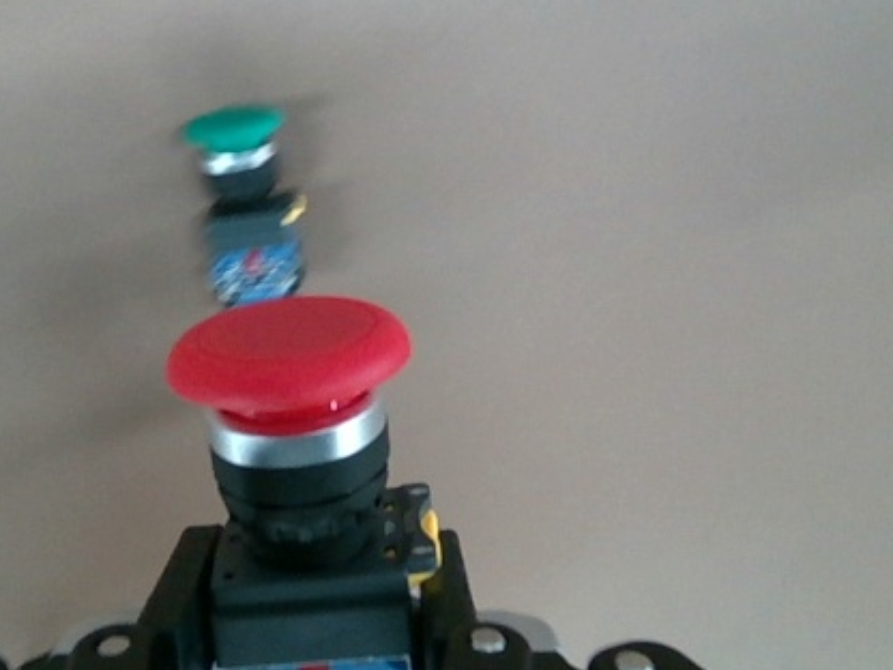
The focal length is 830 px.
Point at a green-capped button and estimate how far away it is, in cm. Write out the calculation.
Location: (232, 129)
Edge pixels: (185, 132), (279, 126)
Apparent size = sqrt((279 - 185)^2 + (132 - 126)^2) = 94 px
Real size: about 3.7 cm
Depth = focal length * real size / apparent size = 830 * 3.7 / 94 = 32.7 cm
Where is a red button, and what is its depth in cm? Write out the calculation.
Location: (290, 366)
Edge pixels: (168, 365), (404, 365)
Apparent size = 404 - 168 = 236 px
Real size: about 3.7 cm
Depth = focal length * real size / apparent size = 830 * 3.7 / 236 = 13.0 cm
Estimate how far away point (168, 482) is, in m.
0.405
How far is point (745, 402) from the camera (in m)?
0.409
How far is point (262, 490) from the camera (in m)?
0.130
